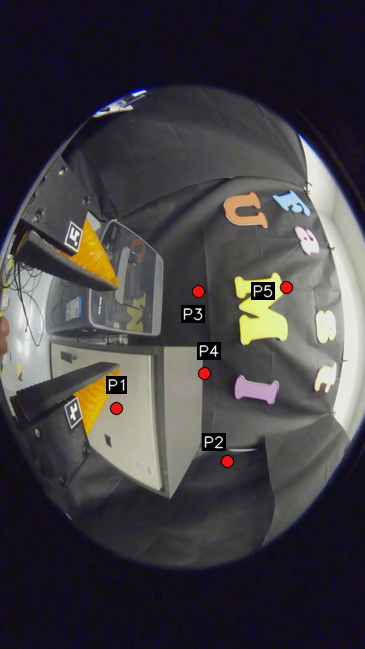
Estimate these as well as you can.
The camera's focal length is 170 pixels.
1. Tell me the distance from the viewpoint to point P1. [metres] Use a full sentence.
The depth of point P1 is 0.321 m.
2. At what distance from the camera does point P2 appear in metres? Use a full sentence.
In this image, the depth of point P2 is roughly 0.631 m.
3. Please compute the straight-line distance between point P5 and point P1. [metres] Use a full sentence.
The 3D distance between point P5 and point P1 comes to 0.984 m.
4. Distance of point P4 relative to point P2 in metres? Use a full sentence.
The vector from point P2 to point P4 has a length of 0.544 m.
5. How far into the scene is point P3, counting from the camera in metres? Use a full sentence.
The distance from the camera to point P3 is 0.923 m.
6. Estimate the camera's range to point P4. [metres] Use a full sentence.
Measured from the camera, point P4 is 0.907 m away.
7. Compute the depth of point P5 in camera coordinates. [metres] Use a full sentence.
Relative to the camera, point P5 sits at a depth of 0.674 m.
